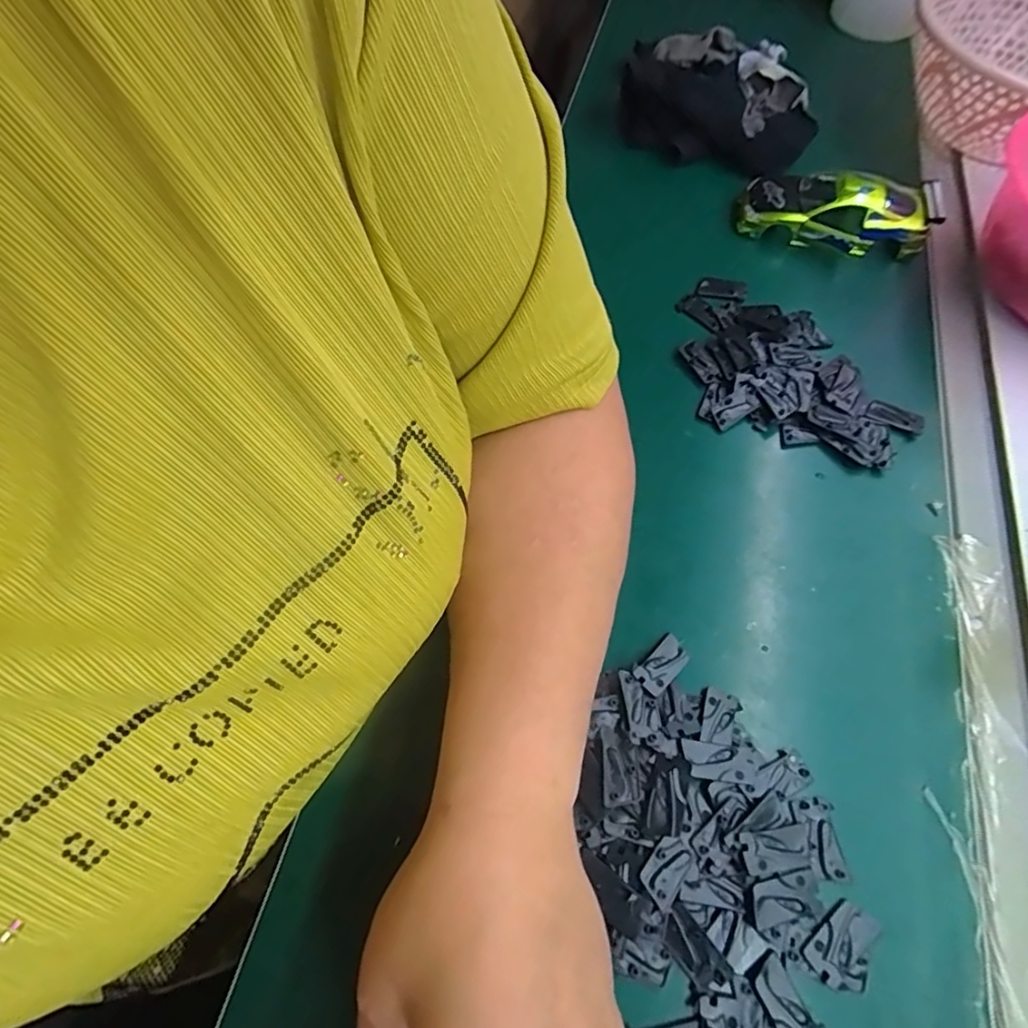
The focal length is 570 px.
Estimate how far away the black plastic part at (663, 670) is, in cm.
28.9
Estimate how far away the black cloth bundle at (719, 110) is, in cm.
48.8
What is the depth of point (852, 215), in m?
0.40
